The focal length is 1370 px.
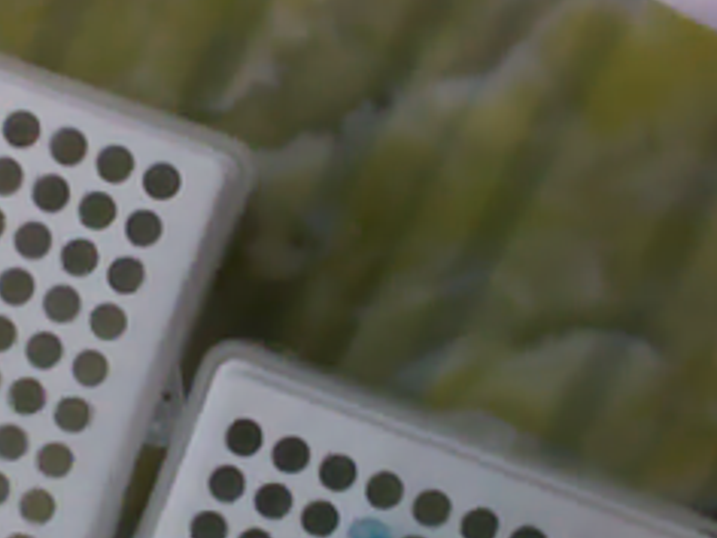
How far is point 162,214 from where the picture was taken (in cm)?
27.5

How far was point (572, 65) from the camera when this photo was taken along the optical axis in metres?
0.338

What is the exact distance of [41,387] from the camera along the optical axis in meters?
0.277

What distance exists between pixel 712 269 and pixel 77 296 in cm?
15.6

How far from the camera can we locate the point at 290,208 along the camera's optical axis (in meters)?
0.333

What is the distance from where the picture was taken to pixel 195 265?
0.912ft

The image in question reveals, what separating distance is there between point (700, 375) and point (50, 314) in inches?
6.28

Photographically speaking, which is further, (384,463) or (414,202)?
(414,202)

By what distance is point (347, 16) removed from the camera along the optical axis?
0.333 meters

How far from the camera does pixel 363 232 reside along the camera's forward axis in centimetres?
33.5

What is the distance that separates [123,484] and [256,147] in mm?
93

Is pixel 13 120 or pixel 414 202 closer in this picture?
pixel 13 120

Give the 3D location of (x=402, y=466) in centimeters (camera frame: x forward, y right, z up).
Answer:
(27.8, 0.9, -4.0)

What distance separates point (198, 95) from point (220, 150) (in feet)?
0.189

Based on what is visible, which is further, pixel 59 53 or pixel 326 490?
pixel 59 53

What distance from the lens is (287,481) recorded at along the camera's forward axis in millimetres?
275

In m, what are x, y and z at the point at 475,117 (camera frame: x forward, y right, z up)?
(0.336, 0.028, 0.036)

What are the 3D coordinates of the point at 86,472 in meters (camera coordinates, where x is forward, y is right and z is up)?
(0.275, -0.055, -0.042)

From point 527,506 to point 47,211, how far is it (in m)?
0.114

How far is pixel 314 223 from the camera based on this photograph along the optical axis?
33.4 centimetres
